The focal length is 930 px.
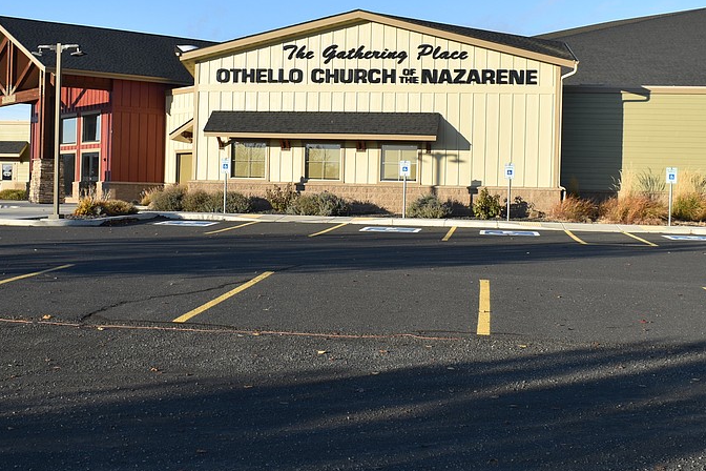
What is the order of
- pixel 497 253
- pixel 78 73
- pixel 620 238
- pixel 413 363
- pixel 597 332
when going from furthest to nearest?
pixel 78 73 > pixel 620 238 > pixel 497 253 > pixel 597 332 > pixel 413 363

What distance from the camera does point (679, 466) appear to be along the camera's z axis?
5.02 metres

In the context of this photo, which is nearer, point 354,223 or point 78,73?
point 354,223

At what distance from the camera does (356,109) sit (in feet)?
110

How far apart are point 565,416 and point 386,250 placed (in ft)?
38.7

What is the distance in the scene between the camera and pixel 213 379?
694 centimetres

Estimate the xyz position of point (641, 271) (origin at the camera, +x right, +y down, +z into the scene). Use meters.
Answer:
(4.49, 0.56, 14.71)

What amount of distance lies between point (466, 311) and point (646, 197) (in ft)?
74.3

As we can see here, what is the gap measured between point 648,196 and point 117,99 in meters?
21.4

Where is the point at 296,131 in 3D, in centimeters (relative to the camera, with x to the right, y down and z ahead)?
(-199, -365, 3249)

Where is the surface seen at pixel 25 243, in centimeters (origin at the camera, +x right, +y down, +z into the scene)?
(-671, 16, 1866)

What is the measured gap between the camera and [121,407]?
19.9ft

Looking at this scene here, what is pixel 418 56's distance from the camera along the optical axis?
109 feet

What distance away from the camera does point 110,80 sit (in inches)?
1503

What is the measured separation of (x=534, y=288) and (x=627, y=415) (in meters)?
6.22

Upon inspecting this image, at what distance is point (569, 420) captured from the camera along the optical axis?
5916 millimetres

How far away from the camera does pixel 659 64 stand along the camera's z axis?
38982mm

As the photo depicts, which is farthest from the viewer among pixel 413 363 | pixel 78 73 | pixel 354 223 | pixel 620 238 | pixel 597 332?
pixel 78 73

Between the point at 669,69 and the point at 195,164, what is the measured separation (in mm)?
19647

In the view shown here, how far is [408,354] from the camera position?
25.9 ft

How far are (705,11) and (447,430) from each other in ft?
145

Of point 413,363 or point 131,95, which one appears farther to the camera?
point 131,95

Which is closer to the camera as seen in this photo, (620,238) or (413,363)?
(413,363)
